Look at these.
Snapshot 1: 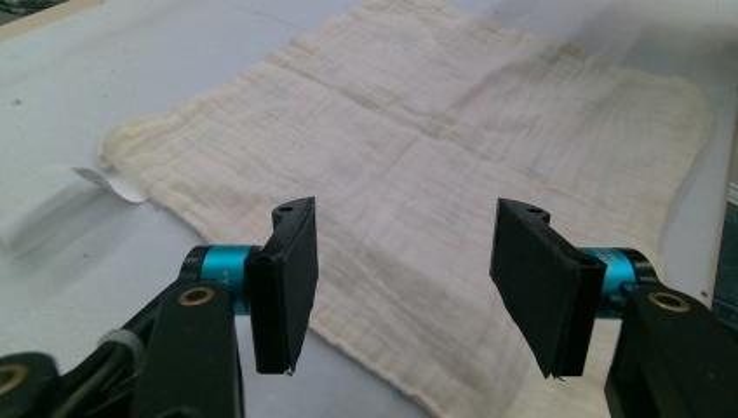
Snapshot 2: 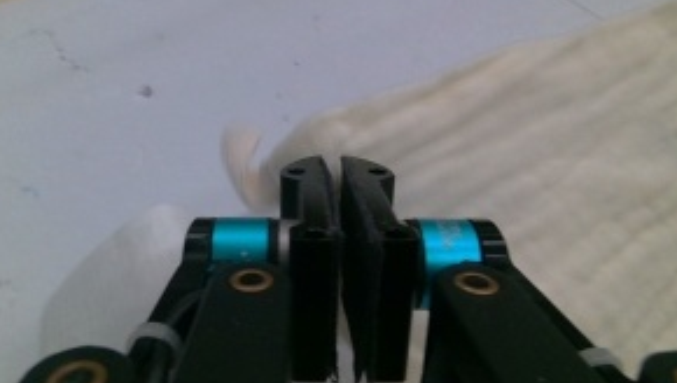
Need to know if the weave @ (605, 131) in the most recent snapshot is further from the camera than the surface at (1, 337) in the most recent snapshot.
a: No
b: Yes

b

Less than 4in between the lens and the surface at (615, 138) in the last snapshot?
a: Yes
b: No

b

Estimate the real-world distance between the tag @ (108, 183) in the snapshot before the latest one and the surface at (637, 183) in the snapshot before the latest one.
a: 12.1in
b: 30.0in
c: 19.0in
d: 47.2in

a

